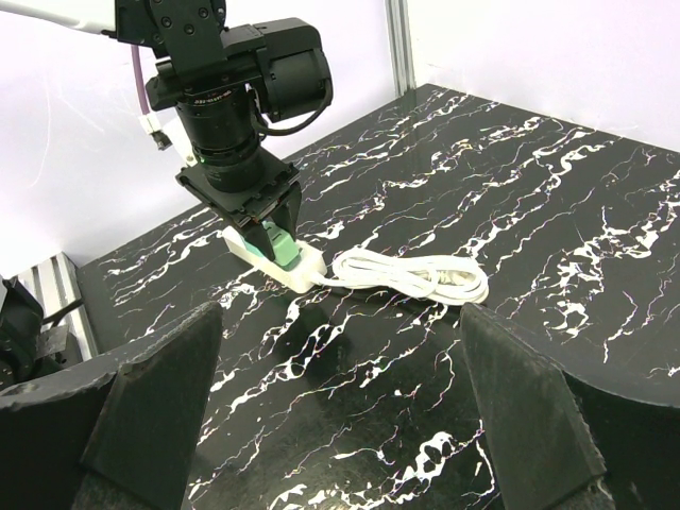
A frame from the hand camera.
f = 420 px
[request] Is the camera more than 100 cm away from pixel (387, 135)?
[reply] no
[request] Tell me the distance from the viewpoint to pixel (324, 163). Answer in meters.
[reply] 0.707 m
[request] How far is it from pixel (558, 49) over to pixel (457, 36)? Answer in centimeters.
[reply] 19.9 cm
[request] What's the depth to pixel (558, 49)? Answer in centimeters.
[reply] 61.2 cm
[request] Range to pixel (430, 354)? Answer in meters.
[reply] 0.406 m
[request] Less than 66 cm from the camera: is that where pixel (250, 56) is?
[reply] yes
